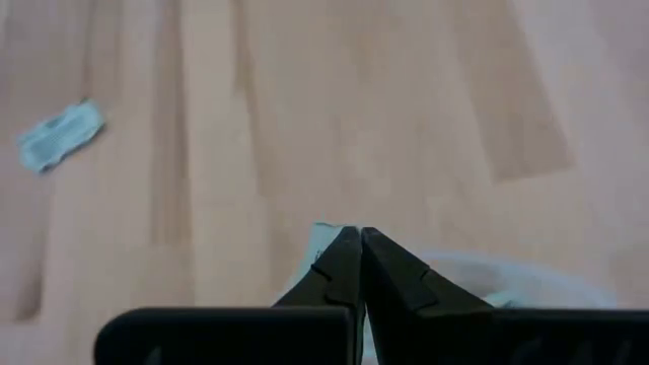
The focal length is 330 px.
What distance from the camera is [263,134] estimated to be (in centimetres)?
21.1

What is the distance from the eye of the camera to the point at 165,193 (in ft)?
0.669

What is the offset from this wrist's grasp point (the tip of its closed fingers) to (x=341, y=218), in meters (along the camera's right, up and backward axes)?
(-0.002, -0.002, -0.083)

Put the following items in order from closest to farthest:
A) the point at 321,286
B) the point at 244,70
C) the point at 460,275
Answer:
the point at 321,286 → the point at 460,275 → the point at 244,70

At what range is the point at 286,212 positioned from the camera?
195mm

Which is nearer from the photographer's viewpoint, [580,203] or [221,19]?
[580,203]

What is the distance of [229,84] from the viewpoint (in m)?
0.223

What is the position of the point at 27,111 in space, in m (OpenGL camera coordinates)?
(-0.210, 0.052, -0.228)

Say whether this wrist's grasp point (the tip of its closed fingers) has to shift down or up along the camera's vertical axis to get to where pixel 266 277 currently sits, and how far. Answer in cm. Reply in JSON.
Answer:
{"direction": "down", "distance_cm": 3.4}

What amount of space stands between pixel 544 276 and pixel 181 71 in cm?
26.0

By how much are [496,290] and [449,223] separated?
0.139 feet

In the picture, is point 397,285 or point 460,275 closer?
point 397,285

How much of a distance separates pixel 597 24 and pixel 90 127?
345 mm

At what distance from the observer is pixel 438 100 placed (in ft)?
0.685

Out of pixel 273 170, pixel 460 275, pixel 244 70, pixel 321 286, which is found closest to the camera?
pixel 321 286

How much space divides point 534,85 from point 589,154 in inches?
2.09

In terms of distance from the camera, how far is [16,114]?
22.8 centimetres

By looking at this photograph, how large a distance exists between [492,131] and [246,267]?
169 mm

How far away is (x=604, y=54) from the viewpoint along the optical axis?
21.0 cm

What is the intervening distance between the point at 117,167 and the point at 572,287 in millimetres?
278

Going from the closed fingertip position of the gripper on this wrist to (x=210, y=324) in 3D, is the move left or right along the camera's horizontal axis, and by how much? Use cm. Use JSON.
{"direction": "left", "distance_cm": 2.3}

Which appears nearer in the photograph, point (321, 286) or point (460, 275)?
point (321, 286)

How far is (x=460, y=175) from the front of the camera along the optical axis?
194 millimetres

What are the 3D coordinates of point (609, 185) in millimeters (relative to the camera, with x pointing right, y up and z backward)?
(164, 0, -187)

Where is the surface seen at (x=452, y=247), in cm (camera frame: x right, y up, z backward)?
(7.1, -3.6, -18.3)

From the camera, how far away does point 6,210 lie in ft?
0.685

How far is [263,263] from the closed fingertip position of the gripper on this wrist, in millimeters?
95
